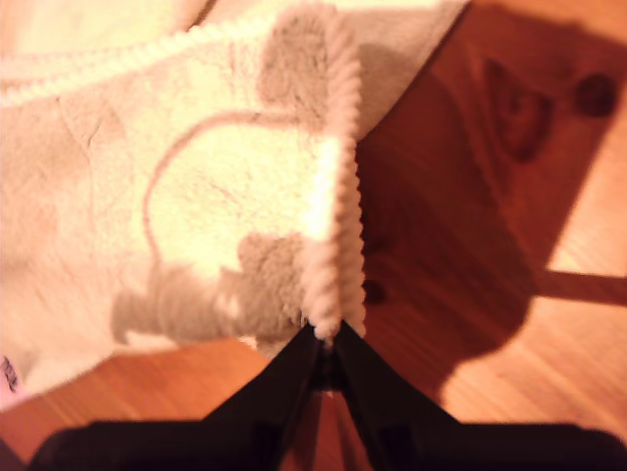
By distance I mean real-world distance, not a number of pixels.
How far would I have to move to get from the point at (63, 239) to the point at (178, 227) in a straight line?
Answer: 67mm
Please estimate how far the point at (457, 114) lies from the point at (228, 19).
Answer: 101mm
How far back from the lens is the point at (63, 239)?
Answer: 228mm
What's the depth to the point at (457, 114)?
Answer: 170mm
Compute the depth of the point at (559, 364) in camera coordinates.
Answer: 172mm
